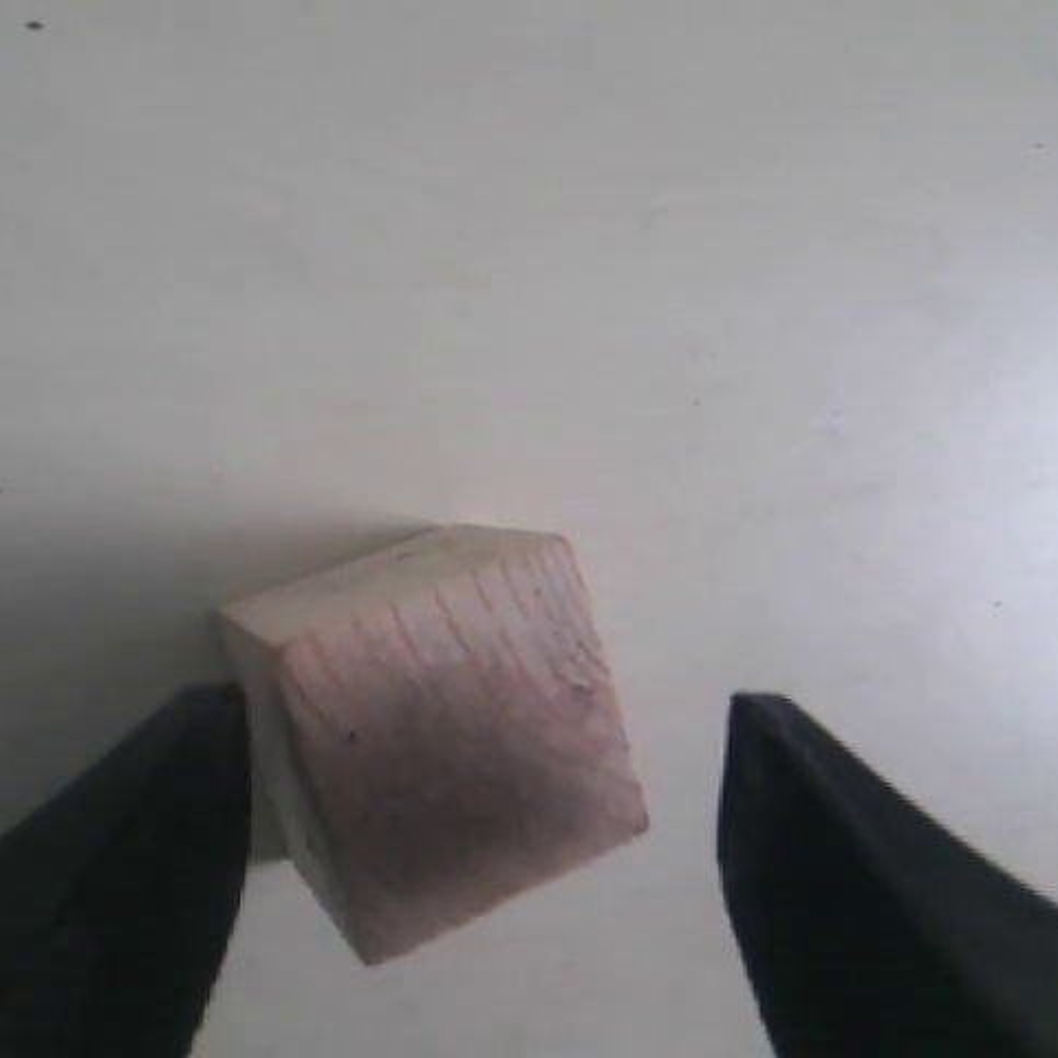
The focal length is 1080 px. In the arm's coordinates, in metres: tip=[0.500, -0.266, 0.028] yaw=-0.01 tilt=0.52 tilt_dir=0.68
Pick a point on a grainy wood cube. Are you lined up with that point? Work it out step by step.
Grainy wood cube: pixel (439, 728)
Going straight down, the gripper lands at: (476, 751)
Offset right in the picture ≈ -0.005 m
Offset up in the picture ≈ 0.003 m
Picture right, in the arm's axes = (cos(yaw), sin(yaw)) = (cos(-0.01), sin(-0.01)) = (1.000, -0.010)
Picture up, in the arm's axes = (-sin(yaw), cos(yaw)) = (0.010, 1.000)
Move = offset right * picture right + offset up * picture up = -0.005 * (1.000, -0.010) + 0.003 * (0.010, 1.000) = (-0.005, 0.003) m
Goal = tip + move = (0.500, -0.266) + (-0.005, 0.003) = (0.495, -0.263) m
Distance to move = sqrt((-0.005)^2 + 0.003^2) = 0.006 m
Lined up (within 0.02 m)? 0.006 < 0.02, so yes
